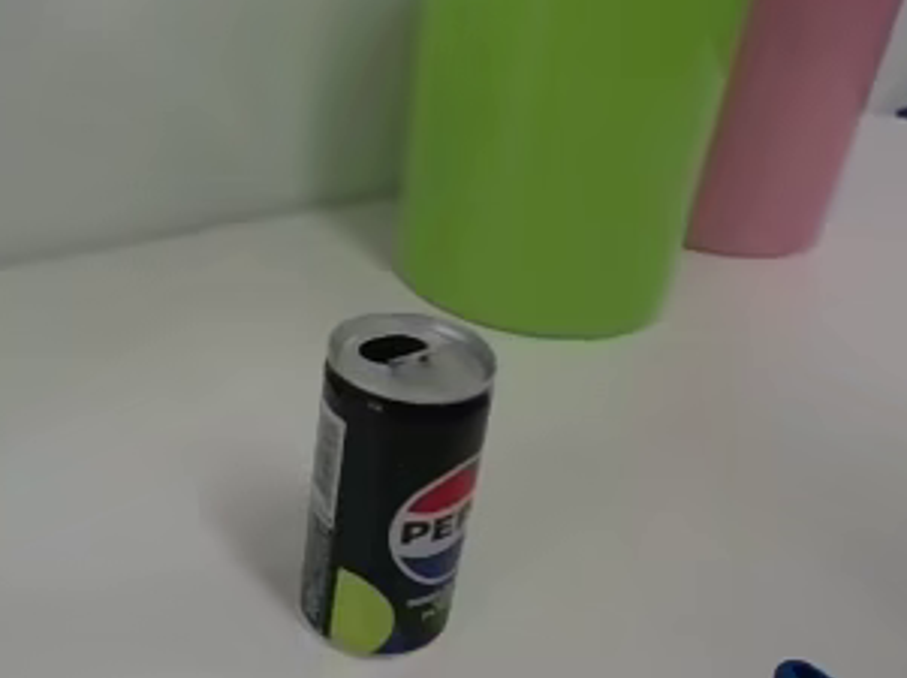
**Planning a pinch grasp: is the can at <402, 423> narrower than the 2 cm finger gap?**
No

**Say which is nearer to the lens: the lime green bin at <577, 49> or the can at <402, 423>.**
The can

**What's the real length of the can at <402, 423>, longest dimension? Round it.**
11 cm

